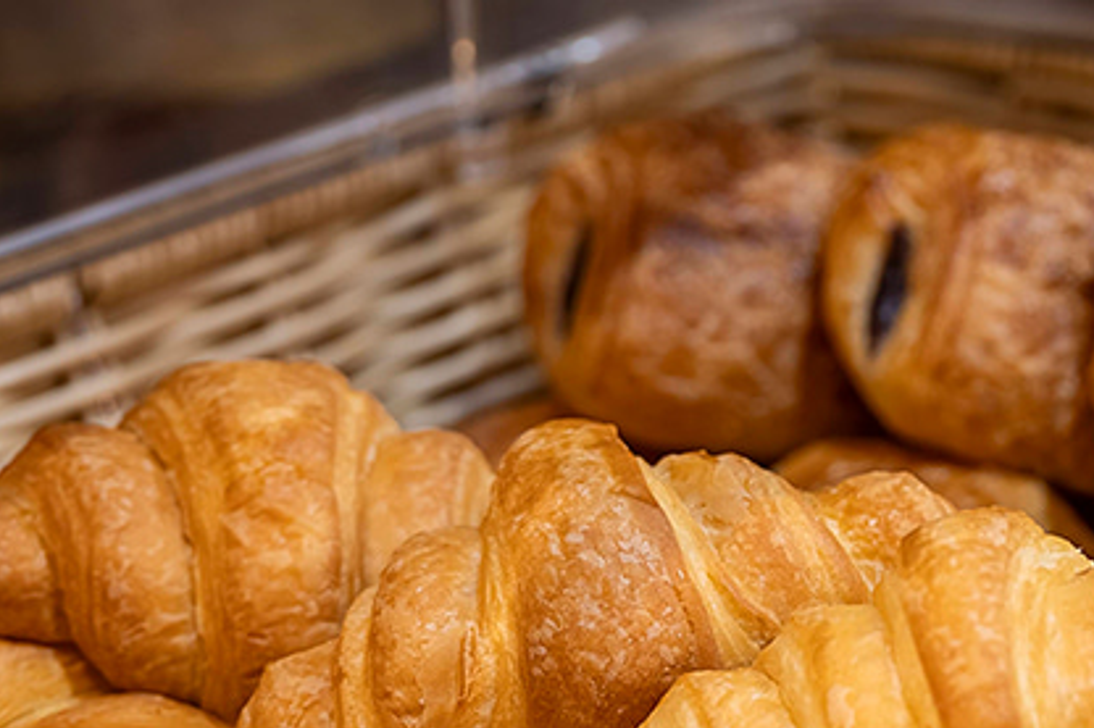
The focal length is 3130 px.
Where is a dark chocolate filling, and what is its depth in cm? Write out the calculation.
Position in the image: (890, 287)
Endpoints: (874, 353), (903, 227)
Span in the image = √((903 - 874)² + (353 - 227)²) = 129 px
True span ≈ 2.6 cm
Distance = focal length · true span / span in the image = 3130 · 2.6 / 129 = 63.1 cm
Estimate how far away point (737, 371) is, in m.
0.645
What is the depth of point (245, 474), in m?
0.537
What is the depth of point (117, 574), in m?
0.535
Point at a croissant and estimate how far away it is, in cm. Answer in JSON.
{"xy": [1005, 700], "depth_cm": 46.0}
